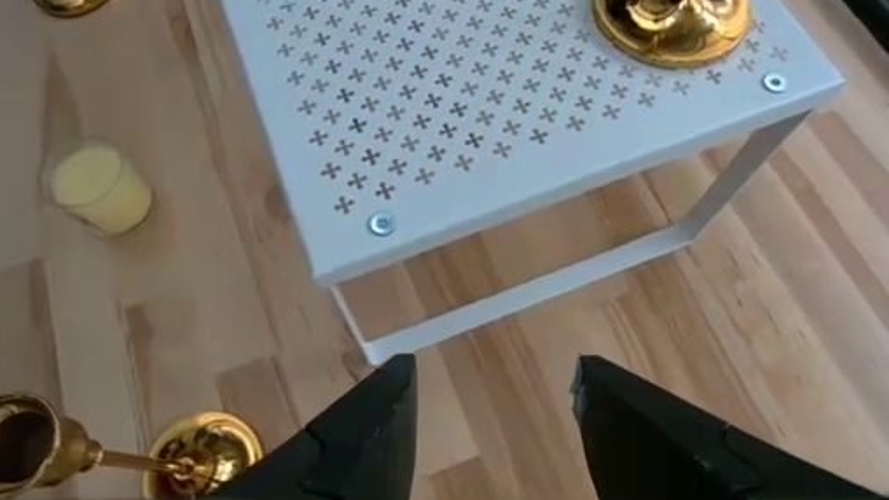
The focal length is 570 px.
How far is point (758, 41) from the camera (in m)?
0.24
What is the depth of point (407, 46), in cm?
24.0
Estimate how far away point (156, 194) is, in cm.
39.1
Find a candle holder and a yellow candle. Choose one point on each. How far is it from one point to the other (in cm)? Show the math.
Candle holder: at (63, 4), depth ≈ 44.5 cm
Yellow candle: at (98, 187), depth ≈ 34.6 cm
Offset in the image plane ≈ 18.6 cm
Depth offset = 44.5 − 34.6 = 9.9 cm
Straight-line distance = √(offset in the image plane² + depth offset²) = √(18.6² + 9.9²) = 21.1 cm
